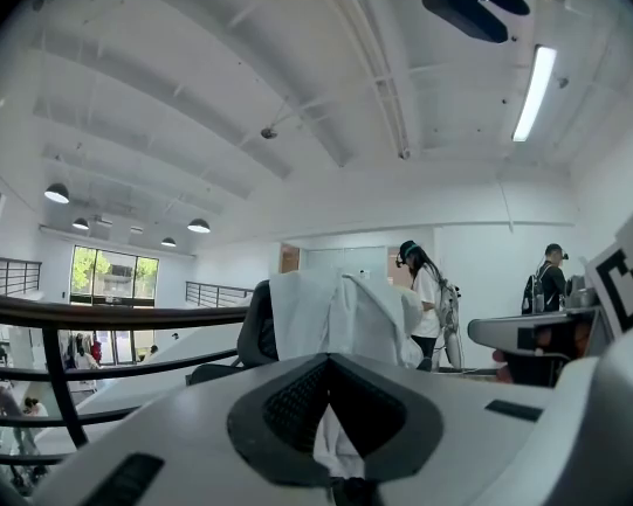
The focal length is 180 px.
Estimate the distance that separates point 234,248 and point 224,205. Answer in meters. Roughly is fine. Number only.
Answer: 1.5
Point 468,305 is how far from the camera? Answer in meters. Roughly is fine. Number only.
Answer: 2.3
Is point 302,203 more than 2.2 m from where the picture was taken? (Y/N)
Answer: Y
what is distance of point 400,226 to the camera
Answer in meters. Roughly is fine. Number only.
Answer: 2.7
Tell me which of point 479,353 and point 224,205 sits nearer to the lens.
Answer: point 479,353
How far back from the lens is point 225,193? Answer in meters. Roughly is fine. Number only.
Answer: 4.6
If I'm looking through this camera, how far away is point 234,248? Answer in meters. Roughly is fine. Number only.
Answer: 5.4
